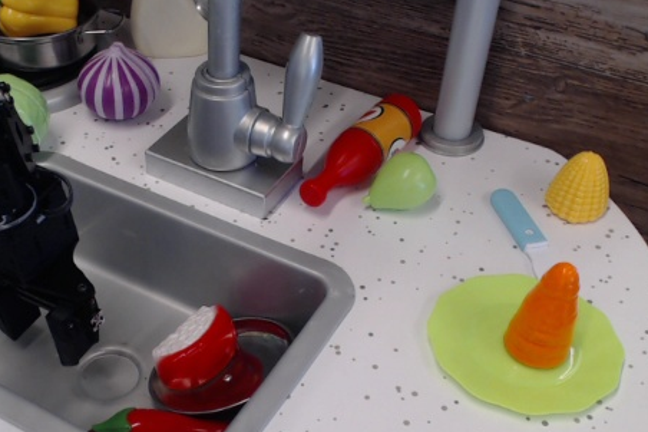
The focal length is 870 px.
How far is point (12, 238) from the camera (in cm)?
47.0
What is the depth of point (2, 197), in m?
0.456
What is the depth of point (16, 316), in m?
0.554
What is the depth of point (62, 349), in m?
0.519
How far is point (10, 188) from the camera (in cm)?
45.3
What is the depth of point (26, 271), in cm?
48.8
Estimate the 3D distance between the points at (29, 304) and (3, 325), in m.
0.023
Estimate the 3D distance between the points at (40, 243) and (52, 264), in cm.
1.6
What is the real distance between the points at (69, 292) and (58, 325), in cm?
2.5
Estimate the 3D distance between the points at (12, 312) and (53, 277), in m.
0.071
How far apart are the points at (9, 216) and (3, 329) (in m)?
0.111
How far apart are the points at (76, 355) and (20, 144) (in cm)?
13.6
